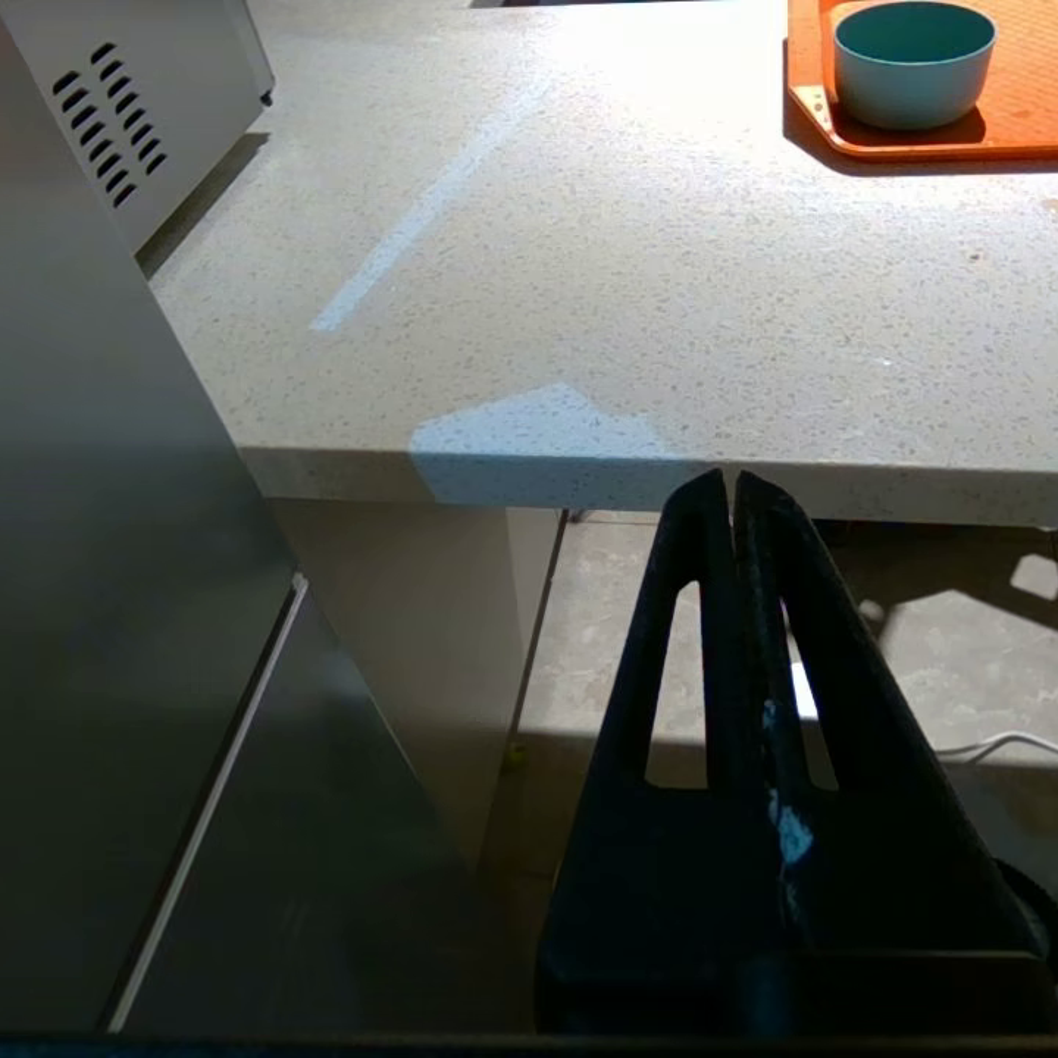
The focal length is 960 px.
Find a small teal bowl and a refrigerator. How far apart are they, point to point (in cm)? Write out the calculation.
Small teal bowl: at (911, 71), depth ≈ 61.6 cm
Refrigerator: at (75, 825), depth ≈ 32.0 cm
Gap in the image plane ≈ 54.4 cm
Depth gap = 61.6 - 32.0 = 29.6 cm
Straight-line distance = √(gap in the image plane² + depth gap²) = √(54.4² + 29.6²) = 61.9 cm
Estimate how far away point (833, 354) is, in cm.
51.3
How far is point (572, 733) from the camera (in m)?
1.255
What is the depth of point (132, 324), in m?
0.349
